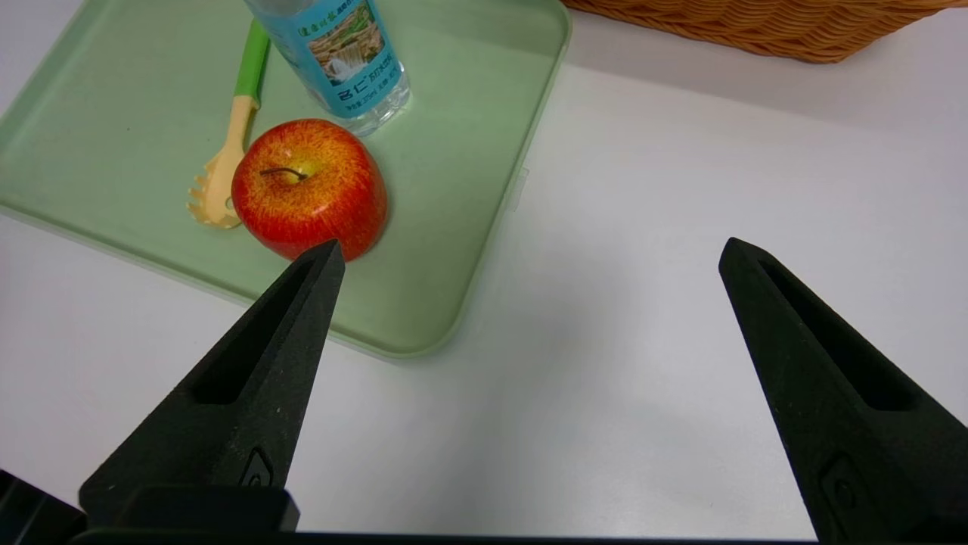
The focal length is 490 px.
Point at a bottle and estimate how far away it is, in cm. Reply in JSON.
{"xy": [327, 35], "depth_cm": 25.1}
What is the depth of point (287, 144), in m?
0.255
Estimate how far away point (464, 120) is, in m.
0.327
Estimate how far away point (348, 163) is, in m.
0.252
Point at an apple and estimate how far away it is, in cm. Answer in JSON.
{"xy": [307, 182], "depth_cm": 25.0}
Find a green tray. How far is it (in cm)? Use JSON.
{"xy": [112, 126], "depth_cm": 36.0}
